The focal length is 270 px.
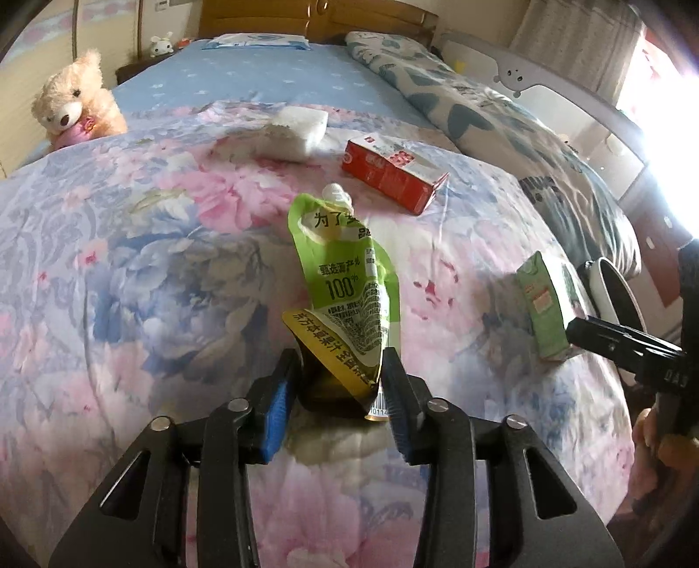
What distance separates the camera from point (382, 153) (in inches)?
8.32

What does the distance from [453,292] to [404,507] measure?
0.14 m

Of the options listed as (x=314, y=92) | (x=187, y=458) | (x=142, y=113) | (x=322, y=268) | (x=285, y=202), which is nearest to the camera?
(x=187, y=458)

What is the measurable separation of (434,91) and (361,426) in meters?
0.91

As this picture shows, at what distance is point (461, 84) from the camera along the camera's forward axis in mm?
837

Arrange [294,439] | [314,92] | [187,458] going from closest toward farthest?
1. [187,458]
2. [294,439]
3. [314,92]

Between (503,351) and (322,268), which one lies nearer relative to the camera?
(322,268)

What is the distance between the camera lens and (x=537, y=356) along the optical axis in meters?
0.16

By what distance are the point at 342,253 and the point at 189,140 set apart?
0.23 meters

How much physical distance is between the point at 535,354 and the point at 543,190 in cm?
40.4

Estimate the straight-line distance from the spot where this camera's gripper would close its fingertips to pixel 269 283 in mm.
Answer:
56

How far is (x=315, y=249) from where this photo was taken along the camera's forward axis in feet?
0.43

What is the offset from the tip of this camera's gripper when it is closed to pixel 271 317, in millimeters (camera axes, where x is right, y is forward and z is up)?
(-34, 8, 19)

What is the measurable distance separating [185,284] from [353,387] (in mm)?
110

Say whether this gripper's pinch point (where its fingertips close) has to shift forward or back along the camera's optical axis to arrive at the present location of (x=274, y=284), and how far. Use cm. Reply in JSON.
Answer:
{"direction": "forward", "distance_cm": 2.0}

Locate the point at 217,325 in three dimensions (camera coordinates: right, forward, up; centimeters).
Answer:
(-6.1, 12.9, -2.0)

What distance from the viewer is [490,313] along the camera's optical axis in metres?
0.17

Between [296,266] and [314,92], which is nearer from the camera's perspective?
[296,266]

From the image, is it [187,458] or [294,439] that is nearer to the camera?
[187,458]

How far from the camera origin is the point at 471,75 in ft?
3.77

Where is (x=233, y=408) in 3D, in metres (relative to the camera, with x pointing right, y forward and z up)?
(-0.033, 0.075, -0.038)

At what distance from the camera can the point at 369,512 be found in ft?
0.30

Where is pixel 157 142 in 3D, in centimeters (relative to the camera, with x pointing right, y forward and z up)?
(-19.8, 21.9, 16.0)

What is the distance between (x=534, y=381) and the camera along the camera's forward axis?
5.68 inches

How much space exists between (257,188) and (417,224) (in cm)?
13.2

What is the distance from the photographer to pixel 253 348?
0.13 metres

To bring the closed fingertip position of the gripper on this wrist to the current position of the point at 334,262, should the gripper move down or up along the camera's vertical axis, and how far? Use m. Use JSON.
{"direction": "up", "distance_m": 0.046}
